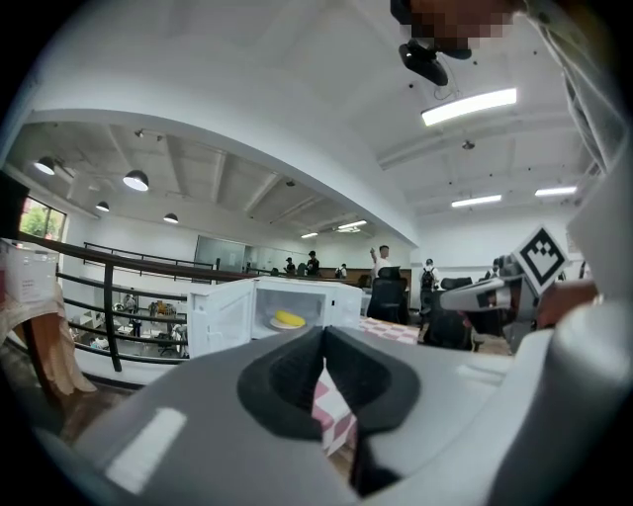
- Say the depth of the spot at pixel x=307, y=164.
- Approx. 62.9 inches.
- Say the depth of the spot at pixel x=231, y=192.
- Approx. 163.7 inches.
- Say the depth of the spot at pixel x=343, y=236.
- Approx. 229.1 inches.
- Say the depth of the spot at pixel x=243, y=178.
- Approx. 141.4 inches.
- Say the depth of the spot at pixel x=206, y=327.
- Approx. 7.7 inches.
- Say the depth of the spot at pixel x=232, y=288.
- Approx. 12.8 inches.
